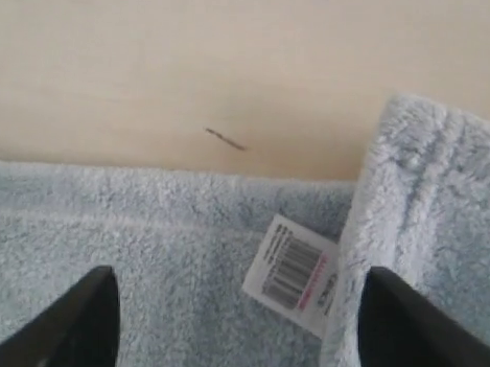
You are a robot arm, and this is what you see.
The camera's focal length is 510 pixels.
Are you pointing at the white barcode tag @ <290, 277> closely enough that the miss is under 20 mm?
No.

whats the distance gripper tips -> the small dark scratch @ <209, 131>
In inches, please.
3.5 in.

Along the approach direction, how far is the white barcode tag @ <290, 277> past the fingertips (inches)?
2.1 in.

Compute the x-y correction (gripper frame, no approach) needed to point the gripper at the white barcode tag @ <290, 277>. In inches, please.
0.7 in to the right; 1.1 in down.

